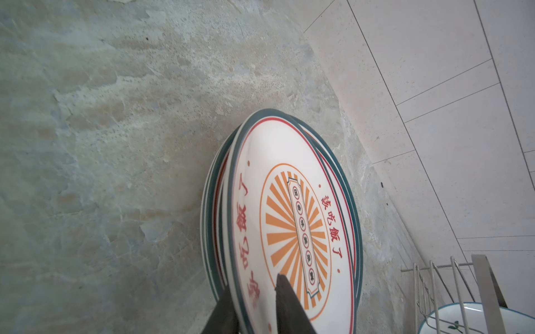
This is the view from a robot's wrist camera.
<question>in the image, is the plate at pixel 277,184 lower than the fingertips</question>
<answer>no</answer>
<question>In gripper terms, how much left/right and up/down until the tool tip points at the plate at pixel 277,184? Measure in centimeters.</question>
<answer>1.7 cm right / 1.4 cm up</answer>
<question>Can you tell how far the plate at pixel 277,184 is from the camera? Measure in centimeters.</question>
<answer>15.3 cm</answer>
